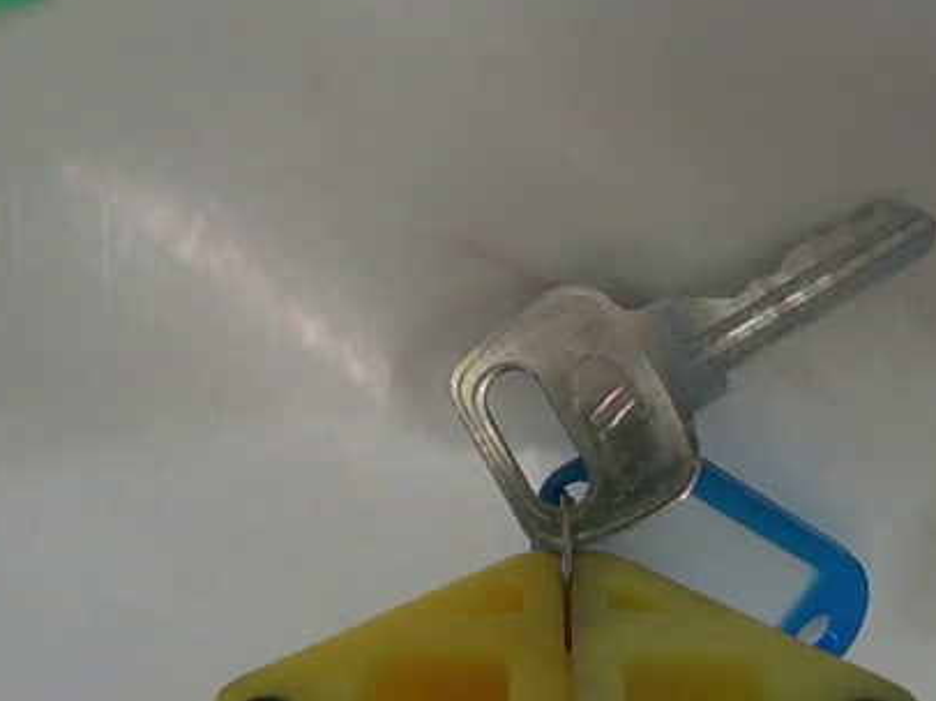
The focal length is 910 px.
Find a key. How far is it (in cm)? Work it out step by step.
Location: (672, 342)
Endpoints: (486, 467), (927, 215)
Apparent size = √((927 - 486)² + (467 - 215)²) = 508 px
Physical size ≈ 5.8 cm
Depth = focal length · physical size / apparent size = 910 · 5.8 / 508 = 10.4 cm
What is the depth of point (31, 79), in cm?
9.9
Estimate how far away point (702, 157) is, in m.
0.098
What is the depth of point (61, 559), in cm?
12.0
